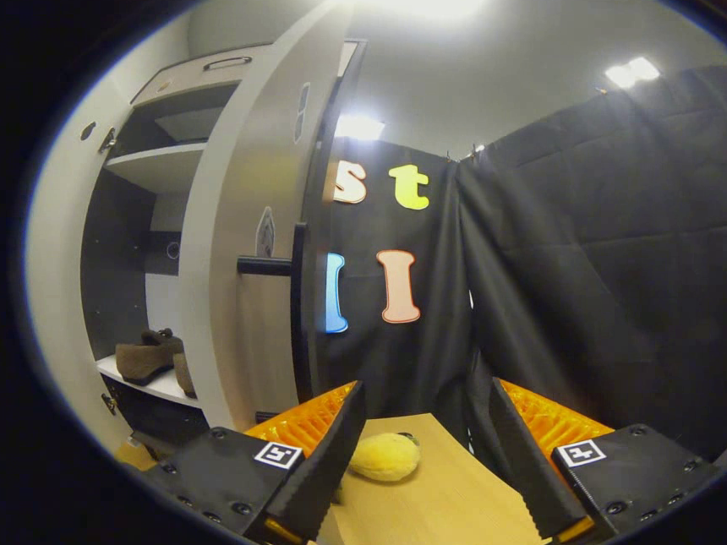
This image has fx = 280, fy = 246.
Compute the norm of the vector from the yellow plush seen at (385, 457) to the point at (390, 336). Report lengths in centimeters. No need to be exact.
Straight line: 56 centimeters.
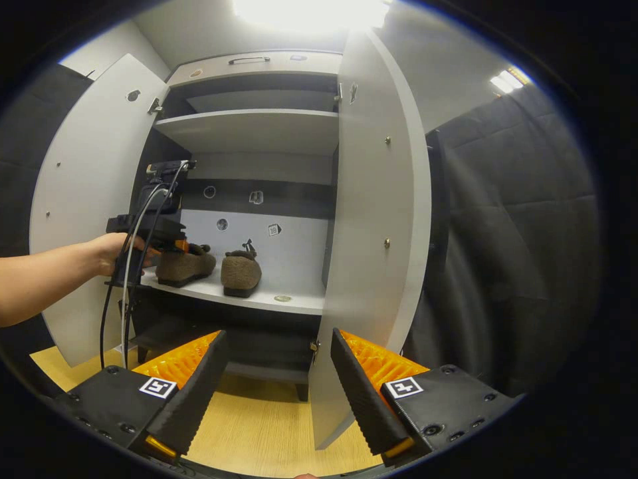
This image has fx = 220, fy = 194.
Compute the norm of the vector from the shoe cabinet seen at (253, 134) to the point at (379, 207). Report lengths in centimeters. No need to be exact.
Straight line: 47 centimeters.
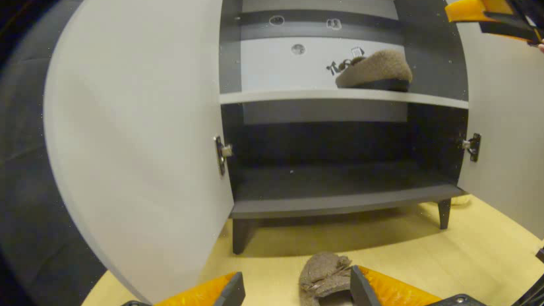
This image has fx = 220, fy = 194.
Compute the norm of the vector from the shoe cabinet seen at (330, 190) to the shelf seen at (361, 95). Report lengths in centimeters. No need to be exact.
Straight line: 23 centimeters.
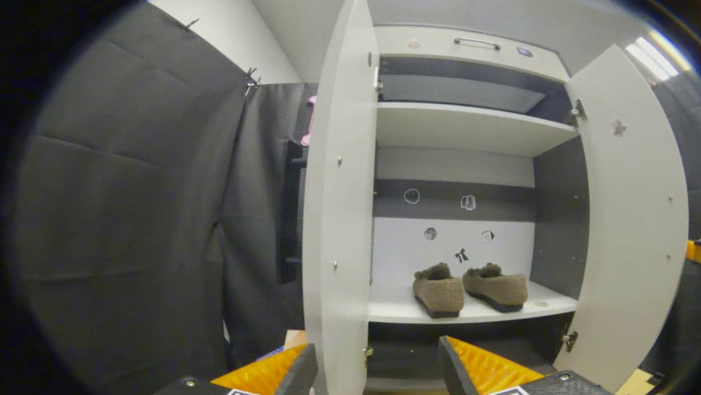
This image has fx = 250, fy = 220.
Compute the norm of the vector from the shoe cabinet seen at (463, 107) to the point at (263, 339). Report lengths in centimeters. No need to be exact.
Straight line: 130 centimeters.
